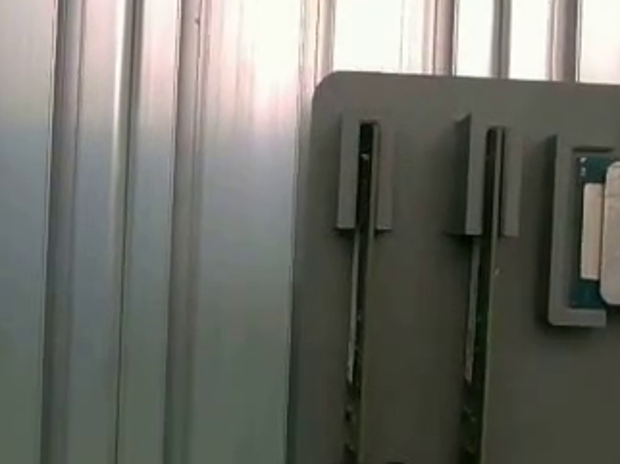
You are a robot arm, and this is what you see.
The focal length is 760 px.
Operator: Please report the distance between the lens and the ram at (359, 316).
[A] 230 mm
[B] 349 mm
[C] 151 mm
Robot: A
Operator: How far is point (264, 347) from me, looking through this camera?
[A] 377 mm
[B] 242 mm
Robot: B
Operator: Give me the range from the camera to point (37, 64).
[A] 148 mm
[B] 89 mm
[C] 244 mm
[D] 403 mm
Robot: C
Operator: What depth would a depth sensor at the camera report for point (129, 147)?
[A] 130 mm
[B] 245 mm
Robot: B
